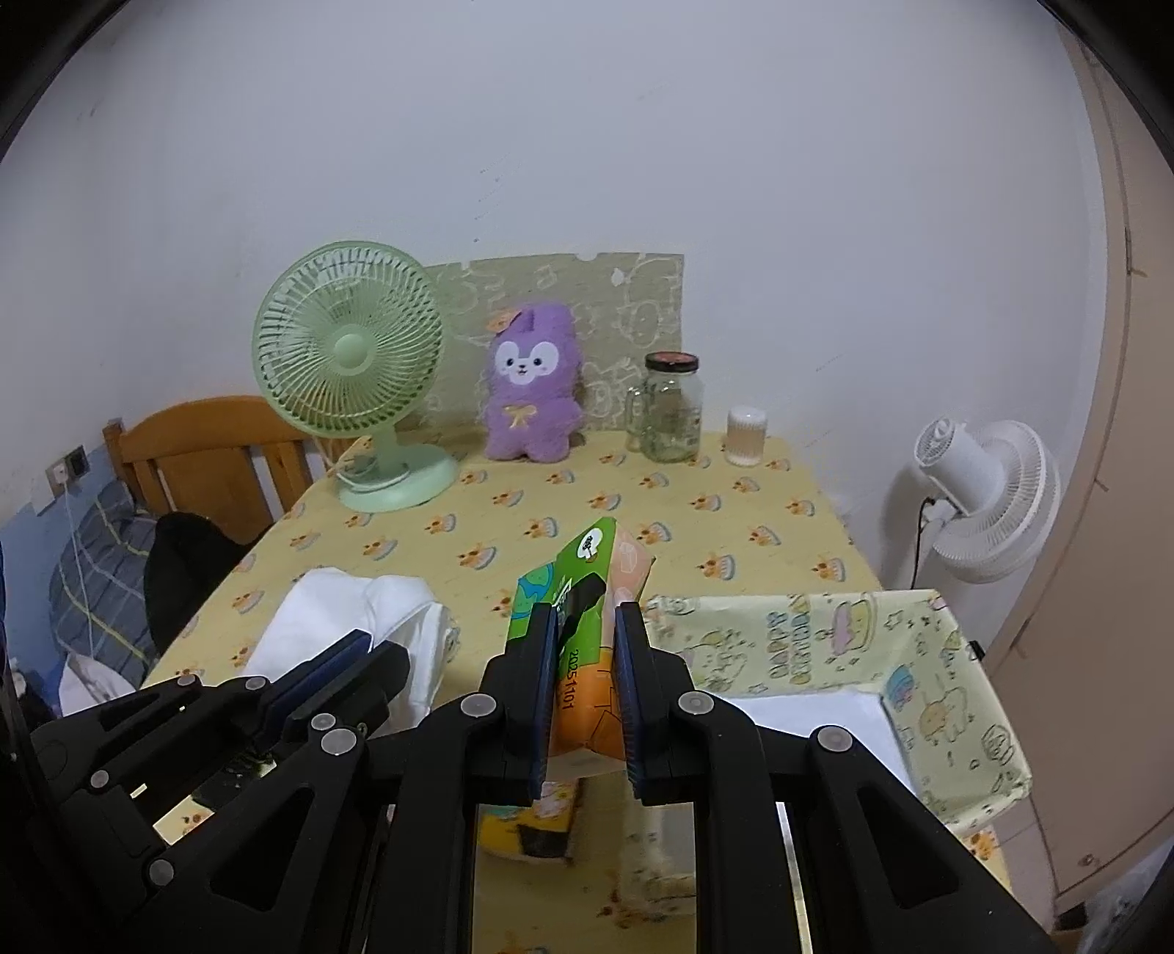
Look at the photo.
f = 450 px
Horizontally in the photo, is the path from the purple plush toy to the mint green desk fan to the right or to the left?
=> Left
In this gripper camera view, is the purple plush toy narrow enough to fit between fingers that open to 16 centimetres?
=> Yes
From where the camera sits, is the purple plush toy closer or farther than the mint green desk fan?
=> Farther
